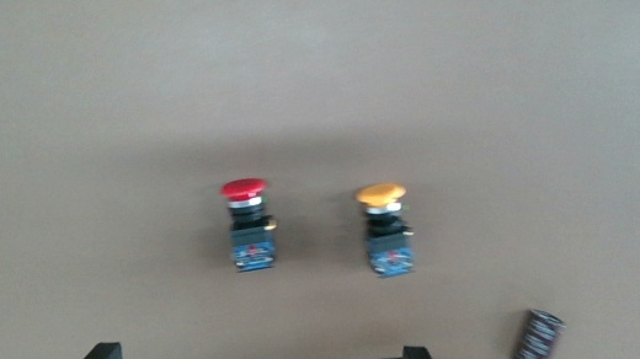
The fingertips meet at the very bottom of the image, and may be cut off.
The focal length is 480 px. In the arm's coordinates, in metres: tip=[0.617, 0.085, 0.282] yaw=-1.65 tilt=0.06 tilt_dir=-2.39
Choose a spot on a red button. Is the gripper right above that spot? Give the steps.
Red button: at (239, 189)
Going straight down, the gripper lands at: (270, 202)
Gap right in the picture ≈ -0.026 m
Gap up in the picture ≈ 0.017 m
Picture right, in the arm's axes = (cos(yaw), sin(yaw)) = (cos(-1.65), sin(-1.65)) = (-0.079, -0.997)
Picture up, in the arm's axes = (-sin(yaw), cos(yaw)) = (0.997, -0.079)
Move = gap right × picture right + gap up × picture up = -0.026 × (-0.079, -0.997) + 0.017 × (0.997, -0.079) = (0.019, 0.025) m
Goal = tip + move = (0.617, 0.085) + (0.019, 0.025) = (0.636, 0.110) m
Length of the move = √(0.019² + 0.025²) = 0.031 m
Lined up (within 0.02 m)? 0.031 ≥ 0.02, so no
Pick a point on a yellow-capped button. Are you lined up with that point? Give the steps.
Yellow-capped button: at (382, 194)
Going straight down, the gripper lands at: (270, 202)
Gap right in the picture ≈ 0.099 m
Gap up in the picture ≈ 0.010 m
Picture right, in the arm's axes = (cos(yaw), sin(yaw)) = (cos(-1.65), sin(-1.65)) = (-0.079, -0.997)
Picture up, in the arm's axes = (-sin(yaw), cos(yaw)) = (0.997, -0.079)
Move = gap right × picture right + gap up × picture up = 0.099 × (-0.079, -0.997) + 0.010 × (0.997, -0.079) = (0.002, -0.099) m
Goal = tip + move = (0.617, 0.085) + (0.002, -0.099) = (0.619, -0.014) m
Length of the move = √(0.002² + (-0.099)²) = 0.099 m
Lined up (within 0.02 m)? 0.099 ≥ 0.02, so no
